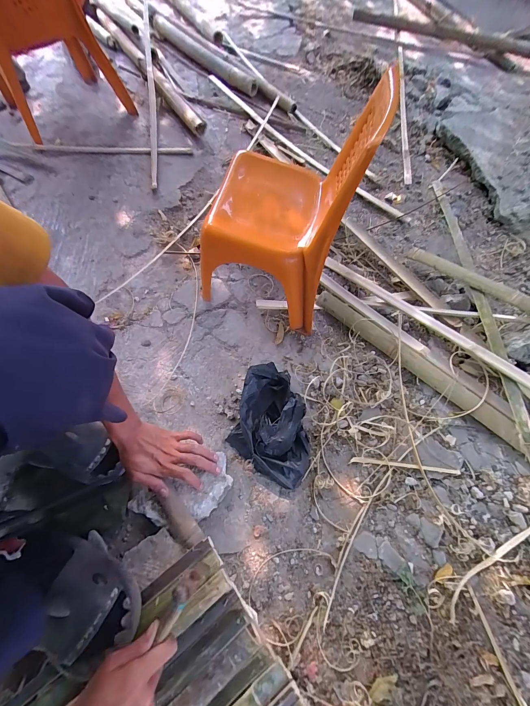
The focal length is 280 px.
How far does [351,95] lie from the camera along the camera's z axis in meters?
1.116

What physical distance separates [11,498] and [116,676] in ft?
1.315

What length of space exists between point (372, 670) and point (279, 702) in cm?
18.0

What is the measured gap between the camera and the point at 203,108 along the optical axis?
110.6 cm

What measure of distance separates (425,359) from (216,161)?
0.932 meters

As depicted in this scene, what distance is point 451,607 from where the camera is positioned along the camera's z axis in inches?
19.63

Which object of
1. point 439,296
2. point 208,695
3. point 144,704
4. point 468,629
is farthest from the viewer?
point 439,296

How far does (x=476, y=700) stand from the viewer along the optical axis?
0.430 metres

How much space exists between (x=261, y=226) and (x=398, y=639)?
80.8 centimetres

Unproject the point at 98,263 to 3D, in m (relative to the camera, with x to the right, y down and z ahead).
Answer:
(-0.470, -0.254, 0.795)

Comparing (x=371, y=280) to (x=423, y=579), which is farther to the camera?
(x=371, y=280)

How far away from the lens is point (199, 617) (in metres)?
0.444

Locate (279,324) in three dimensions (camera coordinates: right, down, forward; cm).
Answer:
(3.9, -7.4, 74.0)

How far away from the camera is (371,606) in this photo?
514mm

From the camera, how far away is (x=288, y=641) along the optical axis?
49.2 centimetres

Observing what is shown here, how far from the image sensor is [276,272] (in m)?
0.629

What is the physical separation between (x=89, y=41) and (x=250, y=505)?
164.8 centimetres

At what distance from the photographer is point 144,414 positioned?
0.628m

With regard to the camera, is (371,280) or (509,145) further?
(509,145)

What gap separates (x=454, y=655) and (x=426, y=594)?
81 millimetres

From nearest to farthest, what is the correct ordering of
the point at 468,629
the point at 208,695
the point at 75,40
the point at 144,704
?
the point at 144,704 < the point at 208,695 < the point at 468,629 < the point at 75,40

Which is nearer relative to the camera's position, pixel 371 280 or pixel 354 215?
pixel 371 280

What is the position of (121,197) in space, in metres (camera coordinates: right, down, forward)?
(-0.448, -0.486, 0.880)
